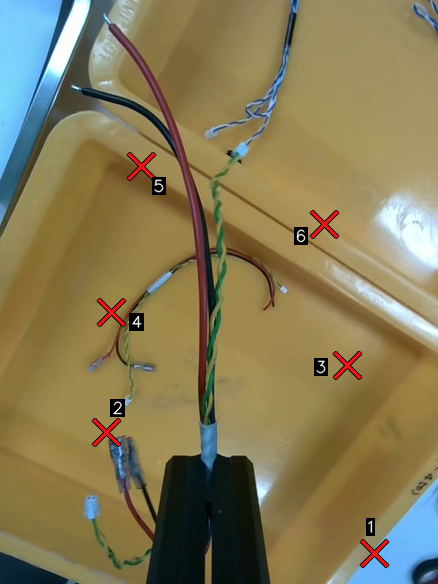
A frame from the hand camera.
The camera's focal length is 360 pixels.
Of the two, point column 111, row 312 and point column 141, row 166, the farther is point column 111, row 312.
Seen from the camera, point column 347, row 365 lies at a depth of 31.0 cm.
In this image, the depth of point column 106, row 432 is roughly 31.5 cm.
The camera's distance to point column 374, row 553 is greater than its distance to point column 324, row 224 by 14.7 cm.
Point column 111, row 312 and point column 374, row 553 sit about 36.1 cm from each other.
